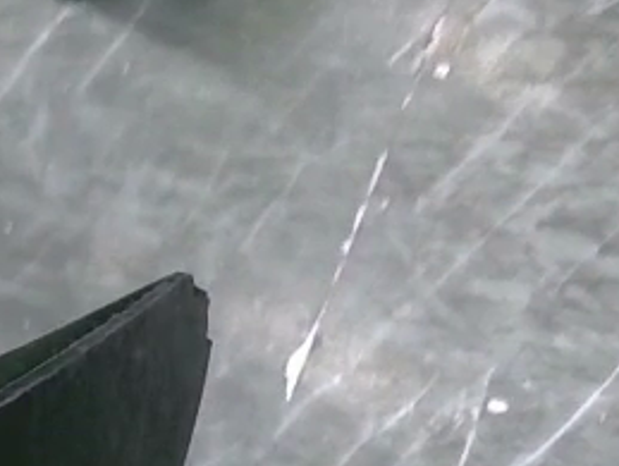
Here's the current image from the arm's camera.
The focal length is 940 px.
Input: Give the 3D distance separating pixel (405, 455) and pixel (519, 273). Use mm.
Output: Around 91 millimeters.
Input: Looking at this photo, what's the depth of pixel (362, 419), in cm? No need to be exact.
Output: Close to 41 centimeters.
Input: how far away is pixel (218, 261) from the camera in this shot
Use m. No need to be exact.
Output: 0.43 meters, roughly.
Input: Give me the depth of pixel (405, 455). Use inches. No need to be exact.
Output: Estimated at 16 inches.
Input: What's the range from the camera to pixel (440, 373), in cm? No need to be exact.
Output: Somewhere near 40 centimeters.
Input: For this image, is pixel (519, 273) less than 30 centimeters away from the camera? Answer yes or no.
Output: No
